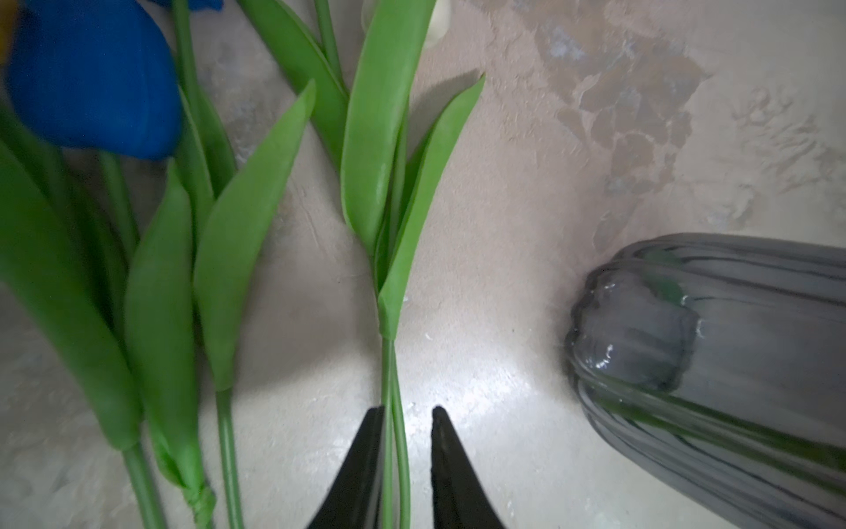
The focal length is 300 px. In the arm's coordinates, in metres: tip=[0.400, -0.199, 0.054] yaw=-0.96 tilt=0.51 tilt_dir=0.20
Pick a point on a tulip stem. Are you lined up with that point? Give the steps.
Tulip stem: pixel (389, 366)
Spot straight below the gripper: (386, 382)
Offset right in the picture ≈ 0.002 m
Offset up in the picture ≈ 0.007 m
Picture right, in the arm's axes = (cos(yaw), sin(yaw)) = (cos(-0.96), sin(-0.96)) = (0.574, -0.819)
Picture up, in the arm's axes = (-sin(yaw), cos(yaw)) = (0.819, 0.574)
Move = offset right × picture right + offset up × picture up = 0.002 × (0.574, -0.819) + 0.007 × (0.819, 0.574) = (0.007, 0.002) m
New position = tip + move = (0.400, -0.199) + (0.007, 0.002) = (0.407, -0.197) m
Length of the move = √(0.007² + 0.002²) = 0.007 m
Lined up (within 0.02 m)? 0.007 < 0.02, so yes
